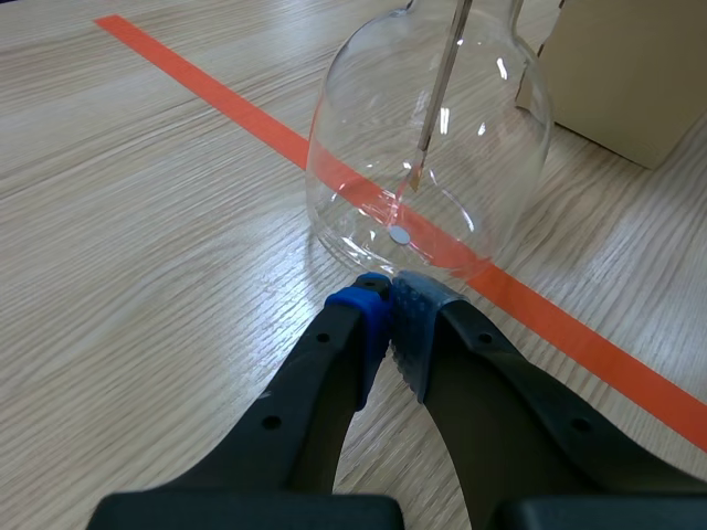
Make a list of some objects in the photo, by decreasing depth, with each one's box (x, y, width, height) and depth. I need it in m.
brown cardboard box: [539, 0, 168, 168], 0.250 m
orange tape strip: [96, 15, 611, 436], 0.171 m
clear glass flask: [306, 0, 246, 279], 0.149 m

